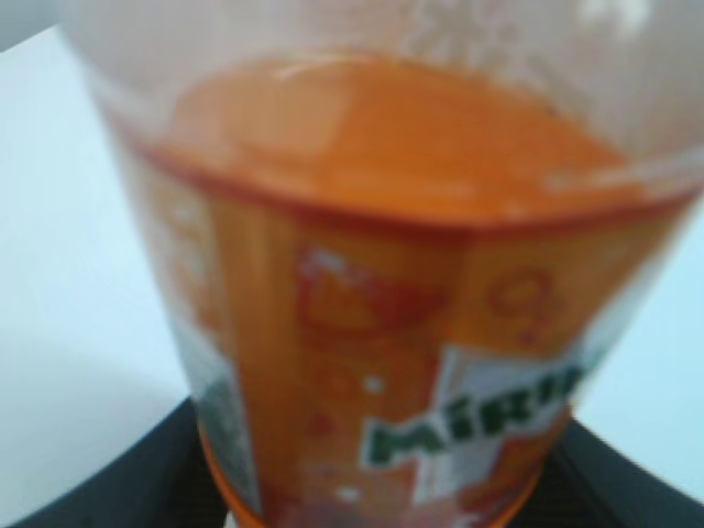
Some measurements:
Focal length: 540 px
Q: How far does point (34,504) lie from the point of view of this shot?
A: Roughly 6.4 inches from the viewpoint.
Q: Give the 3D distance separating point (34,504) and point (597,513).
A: 6.4 inches
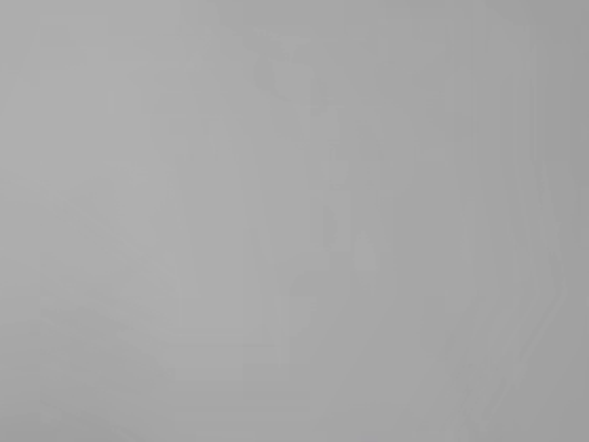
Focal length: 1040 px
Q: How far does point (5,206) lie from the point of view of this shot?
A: Roughly 20.7 inches from the viewpoint.
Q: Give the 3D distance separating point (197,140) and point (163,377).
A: 6.5 inches
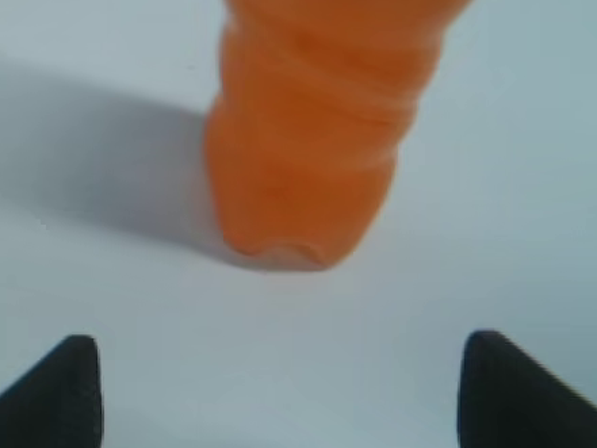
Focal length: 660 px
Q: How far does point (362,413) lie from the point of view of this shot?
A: Roughly 7.5 inches from the viewpoint.
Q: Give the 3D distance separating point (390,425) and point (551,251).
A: 3.5 inches
